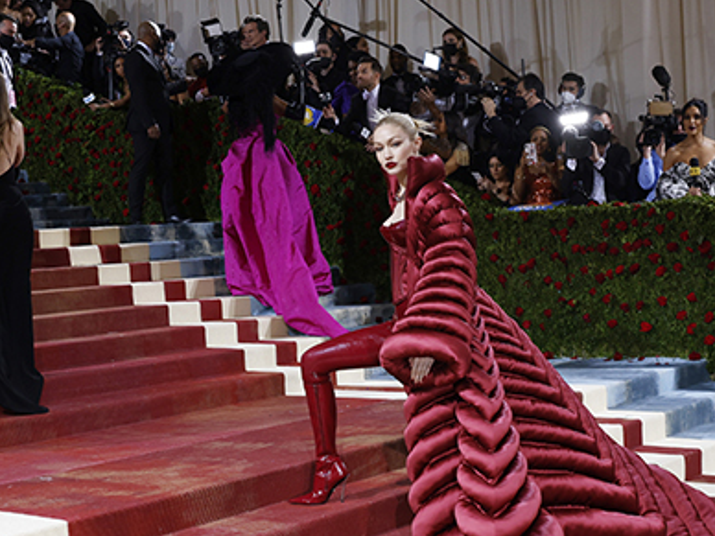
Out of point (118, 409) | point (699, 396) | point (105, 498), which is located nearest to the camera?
point (105, 498)

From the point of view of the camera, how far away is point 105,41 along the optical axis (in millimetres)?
10576

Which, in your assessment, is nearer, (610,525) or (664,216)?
(610,525)

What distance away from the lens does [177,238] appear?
28.4ft

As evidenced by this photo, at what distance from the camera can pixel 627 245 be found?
7.18m

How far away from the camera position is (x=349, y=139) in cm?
836

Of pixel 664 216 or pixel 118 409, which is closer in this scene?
pixel 118 409

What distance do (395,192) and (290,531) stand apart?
118cm

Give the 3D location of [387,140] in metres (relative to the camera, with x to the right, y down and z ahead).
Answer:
(0.09, -0.41, 3.69)

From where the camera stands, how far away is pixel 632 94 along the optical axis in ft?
35.8

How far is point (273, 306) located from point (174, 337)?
2.78 feet

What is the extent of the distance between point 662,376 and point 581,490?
3.50m

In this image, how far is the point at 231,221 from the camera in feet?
24.6

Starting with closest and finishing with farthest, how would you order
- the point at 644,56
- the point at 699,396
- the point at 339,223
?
the point at 699,396 < the point at 339,223 < the point at 644,56

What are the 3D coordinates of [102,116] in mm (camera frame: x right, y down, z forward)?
(-2160, -1283, 9435)

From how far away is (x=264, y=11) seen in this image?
13788mm

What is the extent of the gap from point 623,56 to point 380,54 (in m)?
2.84

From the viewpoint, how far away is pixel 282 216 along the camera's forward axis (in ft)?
24.0

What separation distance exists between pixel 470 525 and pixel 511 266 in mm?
4725

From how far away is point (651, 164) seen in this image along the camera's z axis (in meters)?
8.58

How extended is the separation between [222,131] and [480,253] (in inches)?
91.2

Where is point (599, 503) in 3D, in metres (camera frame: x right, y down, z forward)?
(0.72, 0.71, 3.47)

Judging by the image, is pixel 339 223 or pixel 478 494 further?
pixel 339 223
